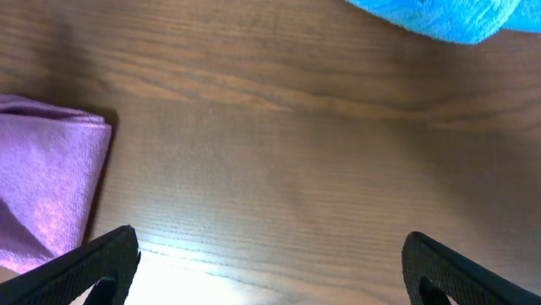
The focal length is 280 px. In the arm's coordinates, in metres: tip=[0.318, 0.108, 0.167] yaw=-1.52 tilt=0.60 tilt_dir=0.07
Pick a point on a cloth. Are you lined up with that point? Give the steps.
Cloth: pixel (53, 136)
Where the gripper would land if it went straight down: (270, 218)
Offset right in the picture ≈ -0.203 m
Offset up in the picture ≈ 0.073 m
Picture right, in the arm's axes = (cos(yaw), sin(yaw)) = (cos(-1.52), sin(-1.52)) = (0.051, -0.999)
Picture up, in the arm's axes = (-sin(yaw), cos(yaw)) = (0.999, 0.051)
Move = offset right × picture right + offset up × picture up = -0.203 × (0.051, -0.999) + 0.073 × (0.999, 0.051) = (0.063, 0.207) m
New position = tip + move = (0.318, 0.108) + (0.063, 0.207) = (0.381, 0.315) m
Distance to move = √(0.063² + 0.207²) = 0.216 m
Lined up (within 0.02 m)? 0.216 ≥ 0.02, so no
